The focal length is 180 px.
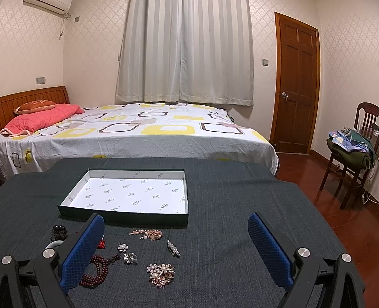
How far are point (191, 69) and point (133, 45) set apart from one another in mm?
759

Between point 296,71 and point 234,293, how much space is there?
259.9cm

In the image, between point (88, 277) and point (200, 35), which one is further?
point (200, 35)

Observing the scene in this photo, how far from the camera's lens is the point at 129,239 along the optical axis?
1.030ft

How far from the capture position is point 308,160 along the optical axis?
217.8cm

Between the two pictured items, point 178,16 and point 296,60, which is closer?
point 178,16

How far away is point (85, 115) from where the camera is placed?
4.852 ft

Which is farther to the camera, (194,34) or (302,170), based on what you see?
(302,170)

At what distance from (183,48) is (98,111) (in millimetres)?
1202

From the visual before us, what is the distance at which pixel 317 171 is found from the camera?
1.850 meters

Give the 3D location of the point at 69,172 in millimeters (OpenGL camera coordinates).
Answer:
(-450, -64, -552)

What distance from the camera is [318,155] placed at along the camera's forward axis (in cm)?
221.7

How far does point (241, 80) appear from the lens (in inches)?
76.43

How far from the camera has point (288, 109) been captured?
2112mm

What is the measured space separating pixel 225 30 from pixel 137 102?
1.423 meters

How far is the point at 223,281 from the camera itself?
0.772 ft

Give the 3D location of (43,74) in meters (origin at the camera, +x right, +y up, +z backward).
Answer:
(-1.757, 1.028, -1.462)
